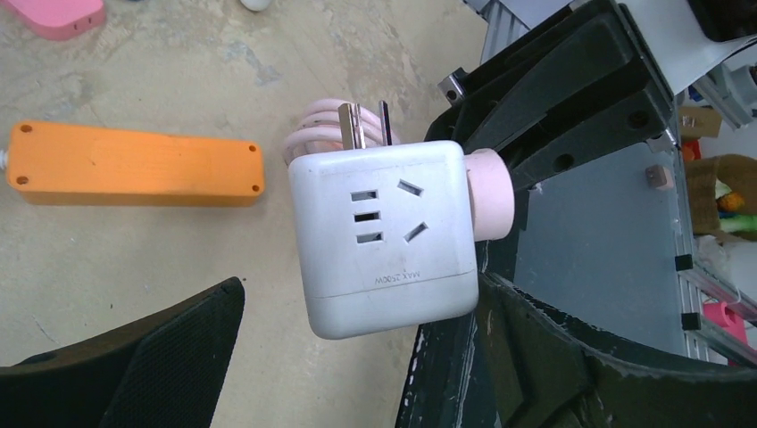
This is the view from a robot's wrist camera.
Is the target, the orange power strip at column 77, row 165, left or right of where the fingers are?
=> left
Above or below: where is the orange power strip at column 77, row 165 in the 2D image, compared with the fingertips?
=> above
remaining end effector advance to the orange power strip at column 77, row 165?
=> 4.6 in
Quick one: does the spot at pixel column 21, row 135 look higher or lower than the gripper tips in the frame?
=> higher
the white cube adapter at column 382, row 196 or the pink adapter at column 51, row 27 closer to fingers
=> the white cube adapter
